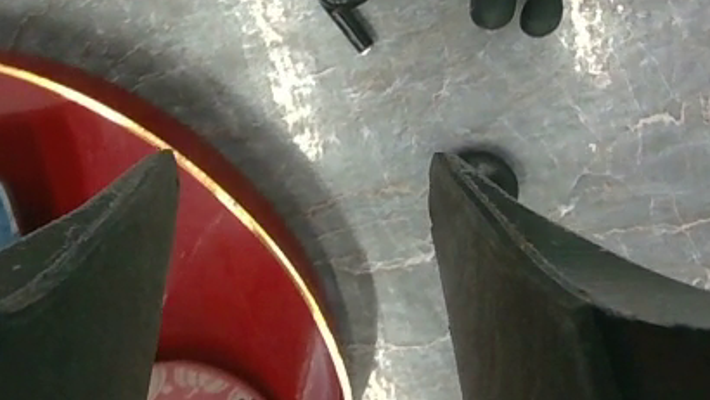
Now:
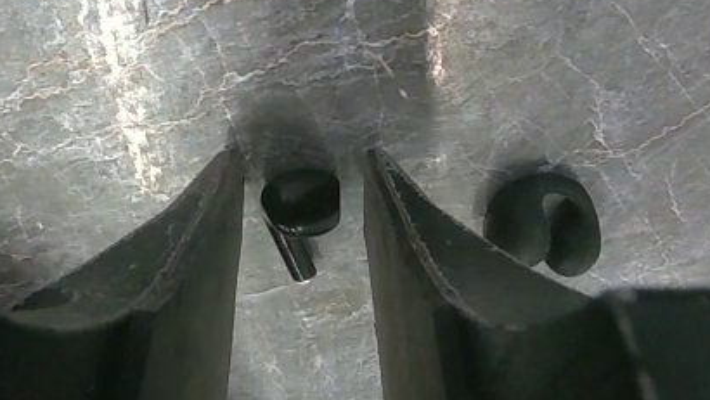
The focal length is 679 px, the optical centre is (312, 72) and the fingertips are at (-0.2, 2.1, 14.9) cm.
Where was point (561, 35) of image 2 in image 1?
out of view
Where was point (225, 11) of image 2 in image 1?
out of view
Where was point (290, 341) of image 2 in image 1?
[343, 115]
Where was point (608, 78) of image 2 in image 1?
out of view
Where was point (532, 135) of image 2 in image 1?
out of view
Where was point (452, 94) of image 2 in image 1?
out of view
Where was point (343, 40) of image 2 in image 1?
out of view
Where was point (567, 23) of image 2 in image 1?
out of view
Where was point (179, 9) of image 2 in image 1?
out of view
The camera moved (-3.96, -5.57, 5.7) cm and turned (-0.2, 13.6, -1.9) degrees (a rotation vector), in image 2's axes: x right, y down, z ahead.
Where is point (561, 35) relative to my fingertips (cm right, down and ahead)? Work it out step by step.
Match in image 1: out of view, so can't triangulate
Depth ≈ 13.9 cm
Right of the camera = (x − centre x) × depth ÷ focal length = (561 − 312) × 13.9 ÷ 679 = 5.1 cm
Down from the camera = (y − centre y) × depth ÷ focal length = (35 − 72) × 13.9 ÷ 679 = -0.8 cm
Offset = (right, down, depth) − fingertips = (5.1, -0.8, 13.9) − (-0.2, 2.1, 14.9) = (5.3, -2.9, -1.0) cm
Is that point where the fingertips would close? no
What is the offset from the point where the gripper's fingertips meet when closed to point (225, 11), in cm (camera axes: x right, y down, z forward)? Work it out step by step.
Match in image 1: out of view, so can't triangulate
Depth ≈ 13.8 cm
Right of the camera = (x − centre x) × depth ÷ focal length = (225 − 312) × 13.8 ÷ 679 = -1.8 cm
Down from the camera = (y − centre y) × depth ÷ focal length = (11 − 72) × 13.8 ÷ 679 = -1.2 cm
Offset = (right, down, depth) − fingertips = (-1.8, -1.2, 13.8) − (-0.2, 2.1, 14.9) = (-1.6, -3.3, -1.1) cm
Is that point where the fingertips would close? no
